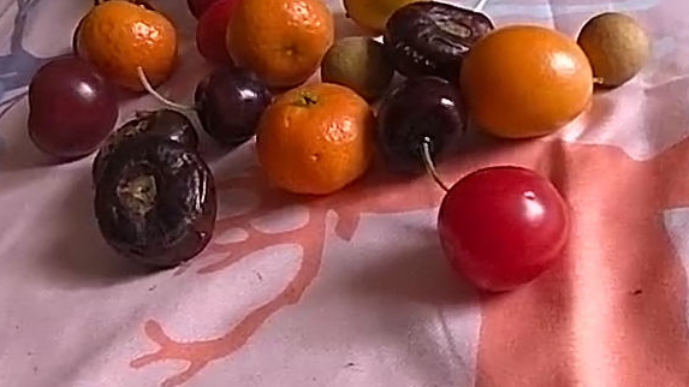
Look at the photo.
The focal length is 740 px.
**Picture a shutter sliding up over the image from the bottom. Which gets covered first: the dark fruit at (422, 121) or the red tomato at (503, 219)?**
the red tomato

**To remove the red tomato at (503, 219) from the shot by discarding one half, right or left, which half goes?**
right

